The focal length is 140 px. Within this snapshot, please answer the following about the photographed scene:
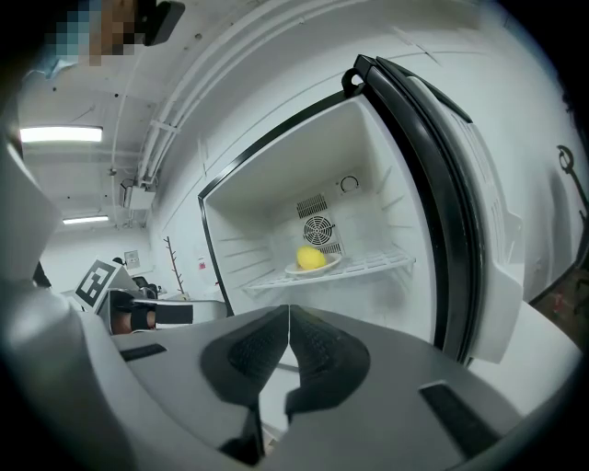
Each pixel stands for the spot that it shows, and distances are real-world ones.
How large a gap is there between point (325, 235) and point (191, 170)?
2133 mm

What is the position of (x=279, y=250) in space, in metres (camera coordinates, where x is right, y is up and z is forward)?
(-0.039, -0.045, 0.468)

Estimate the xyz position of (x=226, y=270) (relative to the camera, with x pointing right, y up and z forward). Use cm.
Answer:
(-15.2, -8.0, 31.1)

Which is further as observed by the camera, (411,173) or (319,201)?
(319,201)

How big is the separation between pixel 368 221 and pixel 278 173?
9.86 inches

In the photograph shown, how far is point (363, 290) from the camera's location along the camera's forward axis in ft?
1.15

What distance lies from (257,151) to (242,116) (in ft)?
4.82

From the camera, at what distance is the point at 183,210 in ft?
5.77

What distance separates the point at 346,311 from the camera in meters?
0.37

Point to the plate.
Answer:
(317, 269)

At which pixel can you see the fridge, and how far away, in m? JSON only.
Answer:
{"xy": [267, 183], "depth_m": 0.317}

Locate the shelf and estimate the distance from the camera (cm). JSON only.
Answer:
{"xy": [372, 267], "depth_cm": 19.5}

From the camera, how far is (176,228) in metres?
1.94

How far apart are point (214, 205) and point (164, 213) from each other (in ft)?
10.31

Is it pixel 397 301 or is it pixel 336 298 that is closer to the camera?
pixel 397 301

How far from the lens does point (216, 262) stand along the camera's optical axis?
301 millimetres

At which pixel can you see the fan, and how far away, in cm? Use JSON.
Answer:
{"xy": [316, 230], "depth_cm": 38.5}

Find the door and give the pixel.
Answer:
[433,183]

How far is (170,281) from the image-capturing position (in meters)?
2.23

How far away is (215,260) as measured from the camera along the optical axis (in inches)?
11.90

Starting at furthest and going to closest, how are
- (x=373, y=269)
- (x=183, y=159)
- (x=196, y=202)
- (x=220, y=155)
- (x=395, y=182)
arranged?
(x=183, y=159)
(x=196, y=202)
(x=220, y=155)
(x=373, y=269)
(x=395, y=182)

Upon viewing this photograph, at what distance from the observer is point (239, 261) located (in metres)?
0.35
